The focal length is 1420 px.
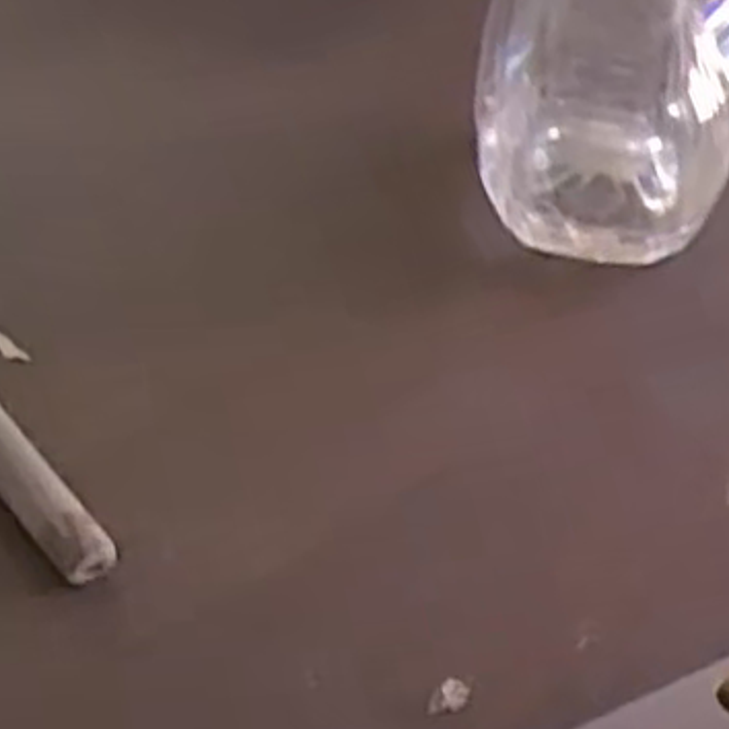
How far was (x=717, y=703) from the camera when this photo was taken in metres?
0.28

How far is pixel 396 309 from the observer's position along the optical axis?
40.0 cm

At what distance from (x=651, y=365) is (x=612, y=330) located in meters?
0.02

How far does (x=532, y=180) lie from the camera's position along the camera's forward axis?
1.382ft

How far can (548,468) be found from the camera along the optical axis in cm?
35.6

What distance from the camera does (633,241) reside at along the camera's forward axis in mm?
415

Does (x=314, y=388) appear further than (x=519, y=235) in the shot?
No

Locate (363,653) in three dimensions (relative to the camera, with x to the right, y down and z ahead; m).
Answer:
(0.000, 0.062, 0.311)

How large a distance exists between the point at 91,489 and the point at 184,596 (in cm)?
4.0

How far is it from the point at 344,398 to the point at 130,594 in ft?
0.26

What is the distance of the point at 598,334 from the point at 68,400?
14.3cm

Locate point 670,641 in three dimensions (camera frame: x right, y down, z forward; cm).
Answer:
(6.7, 6.1, 31.1)

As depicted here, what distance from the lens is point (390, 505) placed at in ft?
1.12

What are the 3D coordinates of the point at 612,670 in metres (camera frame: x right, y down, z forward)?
(0.053, 0.066, 0.306)

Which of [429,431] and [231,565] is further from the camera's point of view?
[429,431]

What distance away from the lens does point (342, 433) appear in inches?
14.14

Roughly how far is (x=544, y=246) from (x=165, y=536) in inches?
6.00

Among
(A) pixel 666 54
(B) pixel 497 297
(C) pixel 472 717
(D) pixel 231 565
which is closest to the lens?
(C) pixel 472 717

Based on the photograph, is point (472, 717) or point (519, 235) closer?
point (472, 717)

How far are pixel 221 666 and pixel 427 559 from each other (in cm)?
5.3

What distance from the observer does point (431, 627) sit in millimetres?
316

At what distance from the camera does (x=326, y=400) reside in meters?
0.37

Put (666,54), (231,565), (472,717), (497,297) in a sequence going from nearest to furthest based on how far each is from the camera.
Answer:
1. (472,717)
2. (231,565)
3. (666,54)
4. (497,297)
